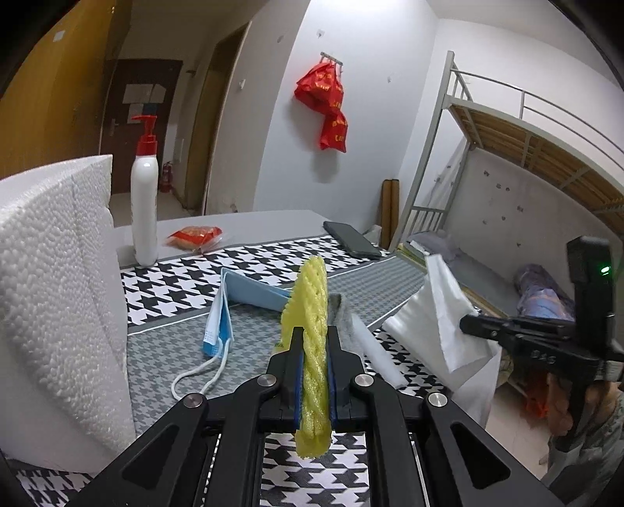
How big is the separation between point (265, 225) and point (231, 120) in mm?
1488

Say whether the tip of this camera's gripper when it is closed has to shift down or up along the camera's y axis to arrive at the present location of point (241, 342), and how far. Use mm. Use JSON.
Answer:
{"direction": "down", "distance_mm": 33}

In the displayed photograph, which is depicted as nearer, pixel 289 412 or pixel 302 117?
pixel 289 412

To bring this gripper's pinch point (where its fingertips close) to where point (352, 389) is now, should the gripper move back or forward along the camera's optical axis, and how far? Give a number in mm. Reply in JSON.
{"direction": "back", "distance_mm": 58}

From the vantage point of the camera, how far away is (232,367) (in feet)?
0.62

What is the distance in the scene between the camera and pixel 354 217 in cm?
213.2

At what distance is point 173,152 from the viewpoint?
279.4 centimetres

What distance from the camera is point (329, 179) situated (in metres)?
1.67

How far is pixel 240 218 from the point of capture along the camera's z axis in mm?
492

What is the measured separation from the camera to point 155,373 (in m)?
0.16

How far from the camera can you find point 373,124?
1.65 m

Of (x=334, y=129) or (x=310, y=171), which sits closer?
(x=334, y=129)

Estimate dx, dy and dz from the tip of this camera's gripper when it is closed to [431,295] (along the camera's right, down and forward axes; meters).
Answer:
(0.115, -0.012, 0.083)

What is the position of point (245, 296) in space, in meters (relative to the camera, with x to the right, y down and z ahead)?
(-0.075, 0.027, 0.254)

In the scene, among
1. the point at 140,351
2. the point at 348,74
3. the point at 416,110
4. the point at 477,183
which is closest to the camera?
the point at 140,351

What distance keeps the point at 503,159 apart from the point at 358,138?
1.35 meters

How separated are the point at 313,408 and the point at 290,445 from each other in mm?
91

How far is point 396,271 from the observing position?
45.0cm

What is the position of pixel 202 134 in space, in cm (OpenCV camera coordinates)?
(-121.5, -149.2, 209.7)

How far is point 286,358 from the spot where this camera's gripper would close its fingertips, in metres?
0.04

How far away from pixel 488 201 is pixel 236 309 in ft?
7.49

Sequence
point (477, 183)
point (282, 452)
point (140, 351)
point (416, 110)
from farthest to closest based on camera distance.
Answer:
point (416, 110) > point (477, 183) > point (140, 351) > point (282, 452)

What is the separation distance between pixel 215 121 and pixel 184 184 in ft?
2.75

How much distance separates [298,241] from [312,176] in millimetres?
1244

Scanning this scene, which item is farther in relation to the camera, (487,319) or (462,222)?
(462,222)

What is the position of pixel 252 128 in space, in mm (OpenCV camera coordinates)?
(-382, -889, 1272)

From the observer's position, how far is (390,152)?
1.99 meters
